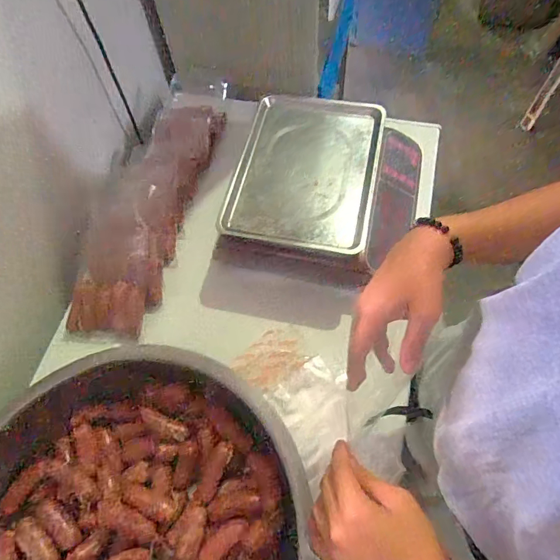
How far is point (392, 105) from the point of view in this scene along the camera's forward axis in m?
1.17

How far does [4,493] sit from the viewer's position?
0.57 m

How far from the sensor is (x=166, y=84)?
0.87 metres

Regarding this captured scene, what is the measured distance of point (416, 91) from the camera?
1147 millimetres

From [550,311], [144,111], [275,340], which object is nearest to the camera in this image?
[550,311]

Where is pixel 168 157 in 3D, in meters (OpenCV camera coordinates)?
(-0.228, -0.251, 0.888)

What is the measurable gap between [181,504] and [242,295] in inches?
12.60

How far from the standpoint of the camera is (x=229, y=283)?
0.72 metres

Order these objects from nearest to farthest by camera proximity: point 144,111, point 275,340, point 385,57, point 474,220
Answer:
point 474,220
point 275,340
point 144,111
point 385,57

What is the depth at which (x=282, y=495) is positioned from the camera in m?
0.58

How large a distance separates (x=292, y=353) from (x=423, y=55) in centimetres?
82.6

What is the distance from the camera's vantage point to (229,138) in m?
0.91

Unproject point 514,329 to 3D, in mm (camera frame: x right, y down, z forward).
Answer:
(183, 39, 337)

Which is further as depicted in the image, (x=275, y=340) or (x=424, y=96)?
(x=424, y=96)

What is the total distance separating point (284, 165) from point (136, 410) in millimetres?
461

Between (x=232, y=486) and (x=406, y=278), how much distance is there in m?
0.37

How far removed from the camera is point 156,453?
61.3 centimetres

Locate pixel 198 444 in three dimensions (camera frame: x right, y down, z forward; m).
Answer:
(-0.116, 0.232, 0.611)

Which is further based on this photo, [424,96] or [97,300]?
[424,96]

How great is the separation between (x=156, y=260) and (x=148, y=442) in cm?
32.5

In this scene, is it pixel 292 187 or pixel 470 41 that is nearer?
pixel 292 187

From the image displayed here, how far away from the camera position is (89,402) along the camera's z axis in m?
0.60

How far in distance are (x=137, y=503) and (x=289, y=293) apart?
0.38 meters
